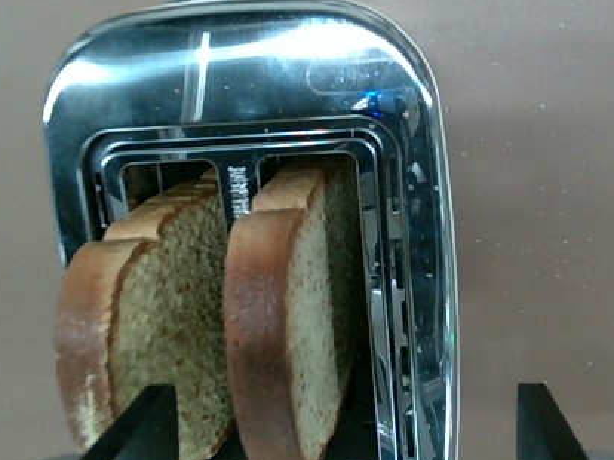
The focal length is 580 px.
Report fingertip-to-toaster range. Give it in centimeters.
11.4 cm.
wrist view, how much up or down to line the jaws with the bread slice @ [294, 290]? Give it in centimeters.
Up by 2.5 cm.
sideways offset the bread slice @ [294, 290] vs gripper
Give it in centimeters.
Left by 1.9 cm.
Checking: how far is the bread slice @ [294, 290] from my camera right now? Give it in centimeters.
18.4 cm.
